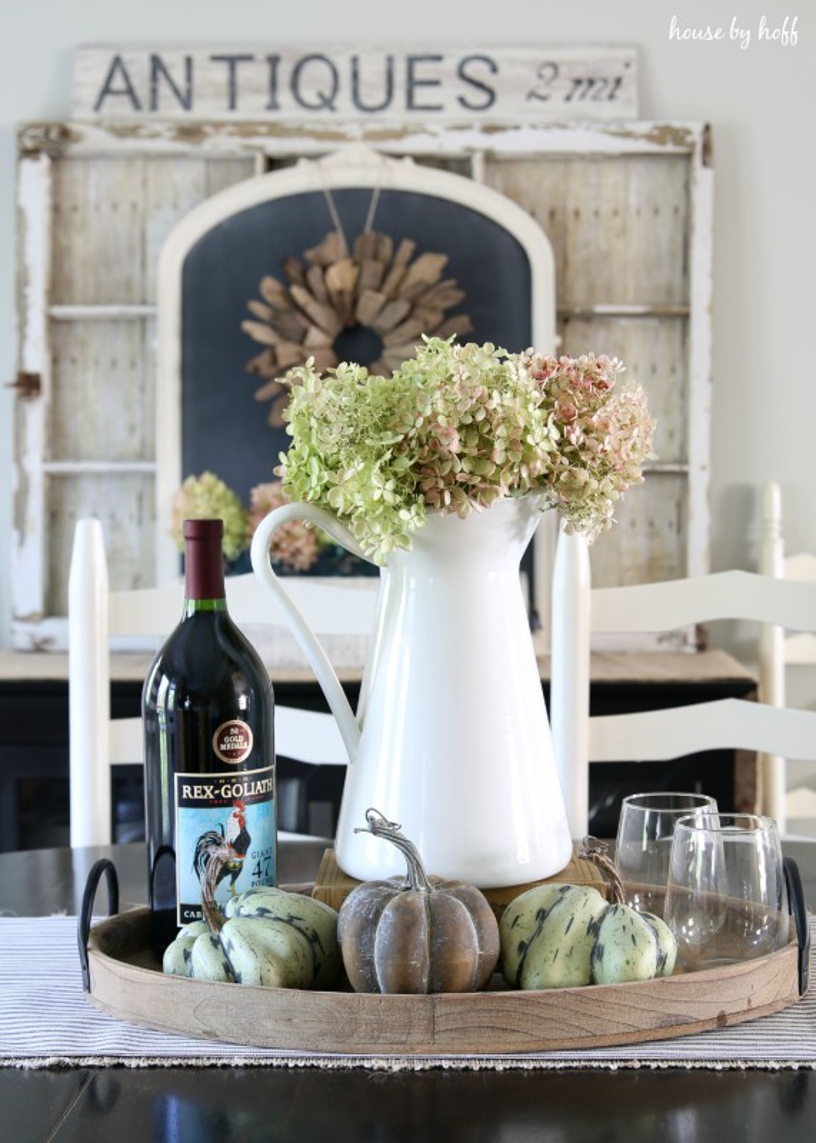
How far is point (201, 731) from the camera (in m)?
0.767
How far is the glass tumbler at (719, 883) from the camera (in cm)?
73.7
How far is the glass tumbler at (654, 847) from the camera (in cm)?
83.7
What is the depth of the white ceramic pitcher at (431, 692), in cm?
80.0
